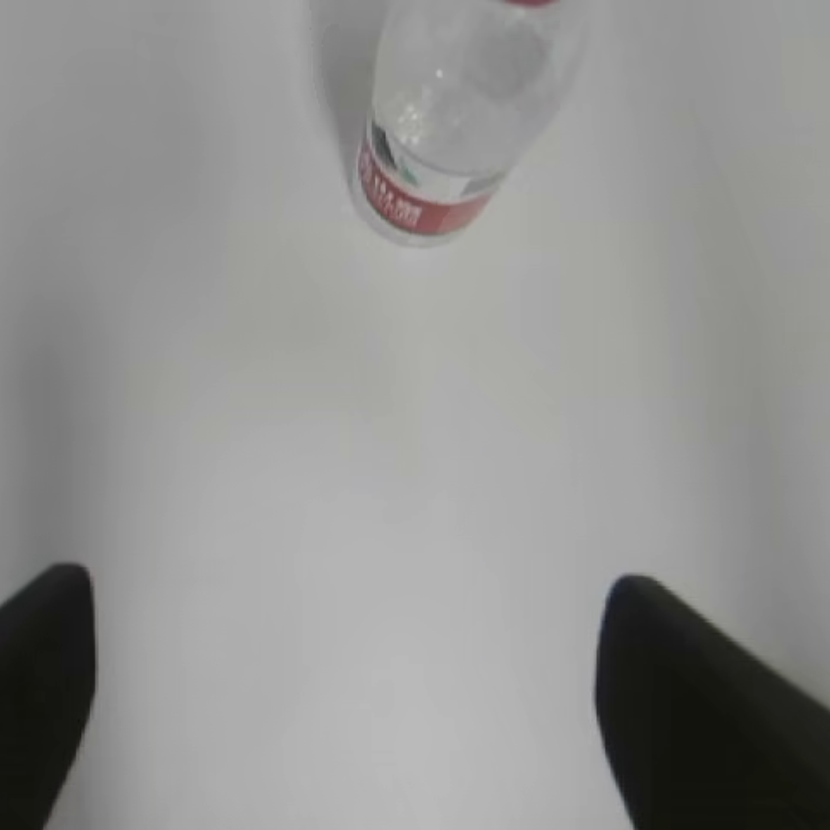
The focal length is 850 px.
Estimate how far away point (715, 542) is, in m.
0.396
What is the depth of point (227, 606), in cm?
38.5
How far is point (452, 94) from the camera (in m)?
0.271
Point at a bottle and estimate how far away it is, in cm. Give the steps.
Location: (450, 132)
Edges: (372, 96), (540, 129)
Apparent span = √((540 - 372)² + (129 - 96)²) = 171 px
Physical span ≈ 5.9 cm
Depth = focal length × physical span / apparent span = 850 × 5.9 / 171 = 29.3 cm
